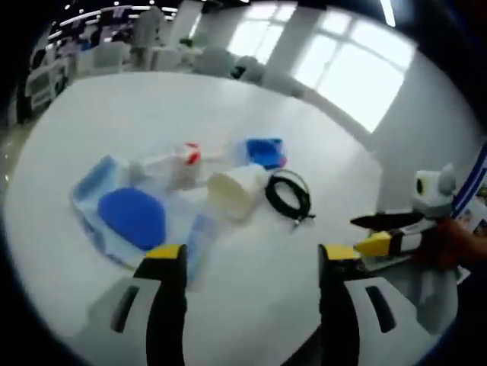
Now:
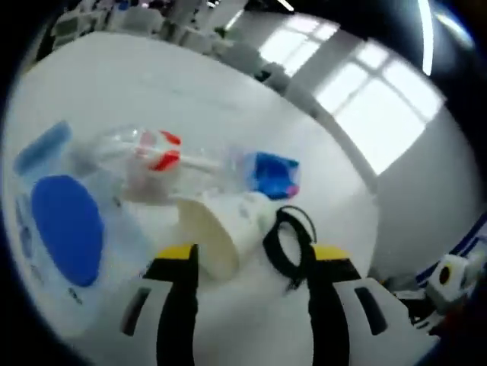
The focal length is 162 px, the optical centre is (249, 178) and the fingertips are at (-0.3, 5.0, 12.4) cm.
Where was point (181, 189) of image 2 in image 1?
[204, 175]
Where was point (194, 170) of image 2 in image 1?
[209, 160]
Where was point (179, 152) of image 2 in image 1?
[199, 151]
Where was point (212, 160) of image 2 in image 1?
[217, 153]
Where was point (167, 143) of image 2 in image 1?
[189, 148]
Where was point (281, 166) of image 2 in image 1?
[268, 145]
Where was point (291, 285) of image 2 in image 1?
[295, 223]
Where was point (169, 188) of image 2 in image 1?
[196, 176]
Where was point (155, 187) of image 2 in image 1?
[189, 177]
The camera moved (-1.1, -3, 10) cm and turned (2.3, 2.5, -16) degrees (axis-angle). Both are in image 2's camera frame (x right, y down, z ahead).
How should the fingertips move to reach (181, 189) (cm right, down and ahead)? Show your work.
Match in image 1: (204, 175)
Lens distortion: too large to triangulate
Depth by eye ≈ 16.9 cm
Right of the camera ≈ -7.6 cm
Down from the camera ≈ 1.2 cm
Offset = (right, down, depth) - fingertips = (-7.6, 1.2, 16.9) - (-0.3, 5.0, 12.4) = (-7.3, -3.8, 4.5) cm
Between the fingers? no
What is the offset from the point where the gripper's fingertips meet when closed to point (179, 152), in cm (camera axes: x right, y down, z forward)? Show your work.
Match in image 1: (199, 151)
Lens distortion: too large to triangulate
Depth by eye ≈ 13.7 cm
Right of the camera ≈ -6.4 cm
Down from the camera ≈ -2.4 cm
Offset = (right, down, depth) - fingertips = (-6.4, -2.4, 13.7) - (-0.3, 5.0, 12.4) = (-6.1, -7.4, 1.3) cm
Between the fingers? no
